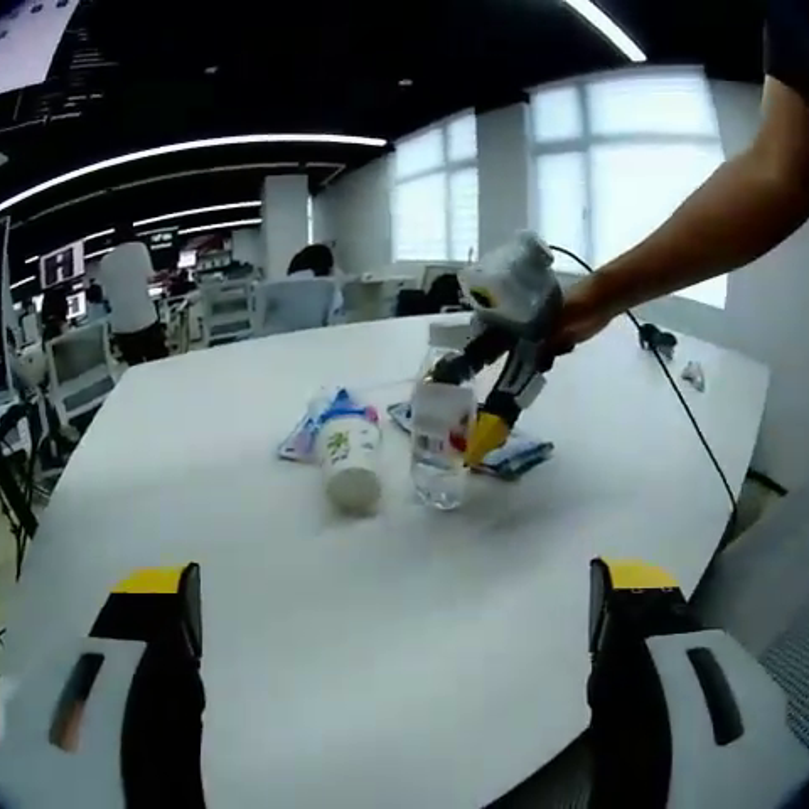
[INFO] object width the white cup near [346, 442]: 5.7 centimetres
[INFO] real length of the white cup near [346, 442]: 9.9 centimetres
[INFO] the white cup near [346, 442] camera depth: 34.9 centimetres
